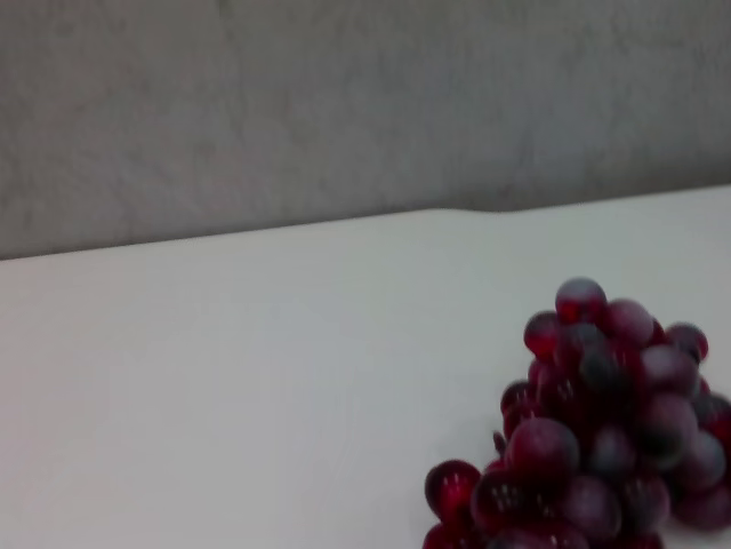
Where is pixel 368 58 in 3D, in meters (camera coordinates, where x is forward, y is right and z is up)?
(0.477, 0.007, 0.149)

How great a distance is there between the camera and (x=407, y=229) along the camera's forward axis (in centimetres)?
50.3

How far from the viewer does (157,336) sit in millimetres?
411

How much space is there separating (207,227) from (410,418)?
26.6 cm

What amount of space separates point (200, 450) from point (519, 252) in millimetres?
246

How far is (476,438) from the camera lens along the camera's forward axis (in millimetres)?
305

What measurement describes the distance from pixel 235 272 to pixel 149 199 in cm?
9.6

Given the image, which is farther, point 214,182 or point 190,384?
point 214,182

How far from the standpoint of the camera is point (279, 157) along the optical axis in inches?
19.83

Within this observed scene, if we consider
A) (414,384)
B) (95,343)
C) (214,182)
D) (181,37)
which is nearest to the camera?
(414,384)

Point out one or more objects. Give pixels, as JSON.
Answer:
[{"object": "grape", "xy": [600, 451]}]

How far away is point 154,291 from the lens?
1.509ft

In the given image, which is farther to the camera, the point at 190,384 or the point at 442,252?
the point at 442,252

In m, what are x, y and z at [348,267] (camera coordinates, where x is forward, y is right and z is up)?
(0.463, -0.006, 0.007)

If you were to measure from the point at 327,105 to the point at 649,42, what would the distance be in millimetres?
229

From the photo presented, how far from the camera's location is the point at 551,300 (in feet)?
1.316

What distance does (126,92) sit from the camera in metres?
0.472

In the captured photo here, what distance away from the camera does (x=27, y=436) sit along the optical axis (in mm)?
339
